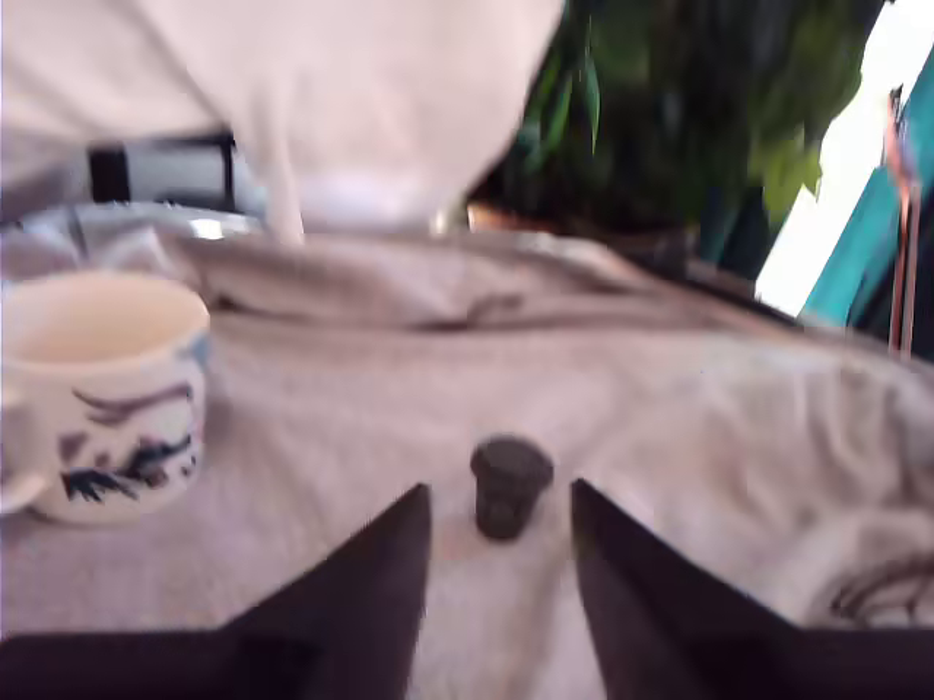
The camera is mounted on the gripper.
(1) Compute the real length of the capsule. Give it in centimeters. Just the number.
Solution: 4.5
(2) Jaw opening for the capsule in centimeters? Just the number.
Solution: 3.0
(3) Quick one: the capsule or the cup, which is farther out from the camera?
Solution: capsule
